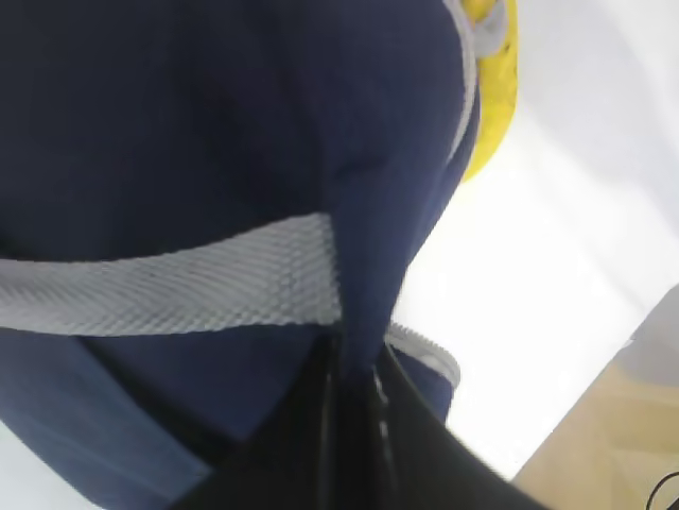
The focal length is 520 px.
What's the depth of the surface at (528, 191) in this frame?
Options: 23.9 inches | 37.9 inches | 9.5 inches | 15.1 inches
15.1 inches
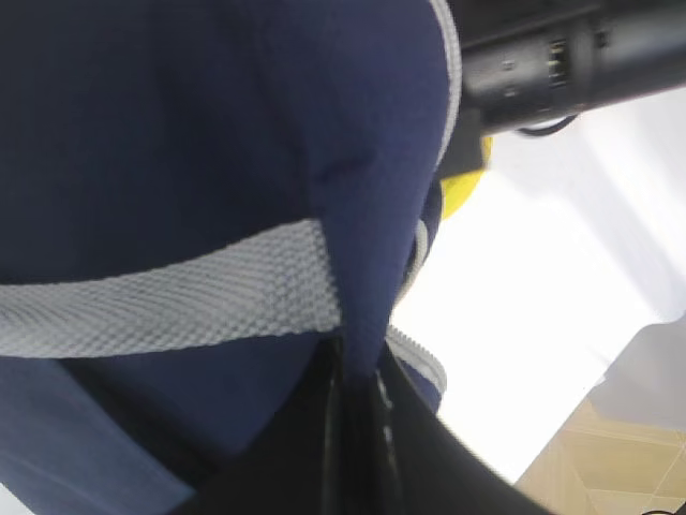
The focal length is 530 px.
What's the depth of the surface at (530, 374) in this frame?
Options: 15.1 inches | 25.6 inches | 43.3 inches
15.1 inches
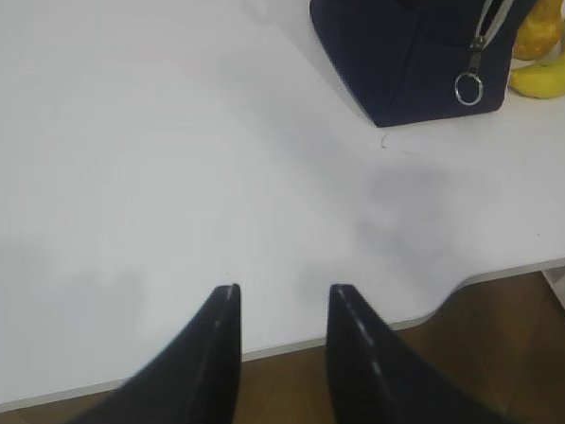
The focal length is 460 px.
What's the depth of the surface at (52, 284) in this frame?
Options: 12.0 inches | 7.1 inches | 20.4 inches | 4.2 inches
12.0 inches
